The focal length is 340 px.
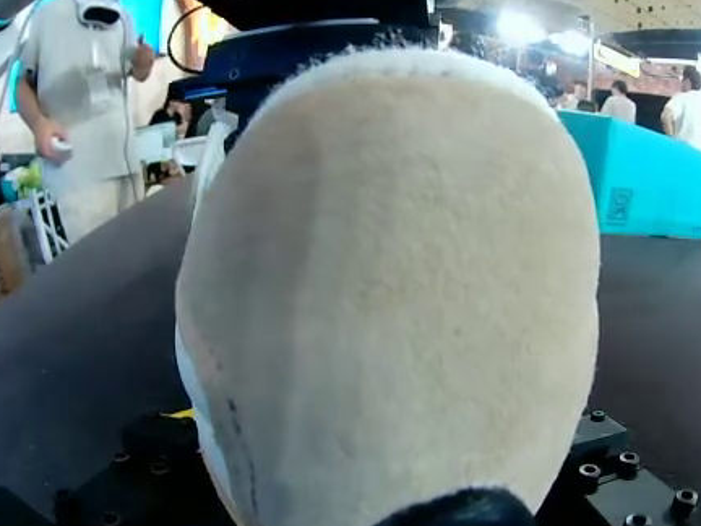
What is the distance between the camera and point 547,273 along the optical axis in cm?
4.4

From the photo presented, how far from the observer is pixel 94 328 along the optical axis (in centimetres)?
18.6

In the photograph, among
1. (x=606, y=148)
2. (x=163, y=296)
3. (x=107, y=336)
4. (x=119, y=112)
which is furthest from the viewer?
(x=119, y=112)

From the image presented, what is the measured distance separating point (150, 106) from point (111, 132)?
280.8cm

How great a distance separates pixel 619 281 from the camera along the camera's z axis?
0.225m

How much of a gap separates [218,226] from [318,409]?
0.030 metres

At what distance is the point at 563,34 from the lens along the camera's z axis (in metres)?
3.589

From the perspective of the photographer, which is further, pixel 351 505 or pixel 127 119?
pixel 127 119

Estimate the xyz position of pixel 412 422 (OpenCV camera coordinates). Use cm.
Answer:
(0.8, 2.1, 4.1)

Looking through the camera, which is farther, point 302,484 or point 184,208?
point 184,208

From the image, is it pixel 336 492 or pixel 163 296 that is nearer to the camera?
pixel 336 492

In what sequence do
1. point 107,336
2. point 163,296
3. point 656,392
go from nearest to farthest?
point 656,392
point 107,336
point 163,296

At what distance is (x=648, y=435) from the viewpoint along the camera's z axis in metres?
0.096

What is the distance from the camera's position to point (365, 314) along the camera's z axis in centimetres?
4.2

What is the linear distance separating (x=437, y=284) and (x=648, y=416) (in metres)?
0.164

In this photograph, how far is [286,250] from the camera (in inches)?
1.77

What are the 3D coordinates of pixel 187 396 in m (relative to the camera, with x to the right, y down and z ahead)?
(-0.079, 0.063, 0.142)

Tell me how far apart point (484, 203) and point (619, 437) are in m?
0.069

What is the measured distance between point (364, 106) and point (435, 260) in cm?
2.3

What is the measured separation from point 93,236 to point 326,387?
0.473 m

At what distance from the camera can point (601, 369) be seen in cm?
14.2

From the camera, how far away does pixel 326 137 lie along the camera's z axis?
4.4cm

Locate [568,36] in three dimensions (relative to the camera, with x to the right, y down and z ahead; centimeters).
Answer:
(323.3, -353.8, 357.0)
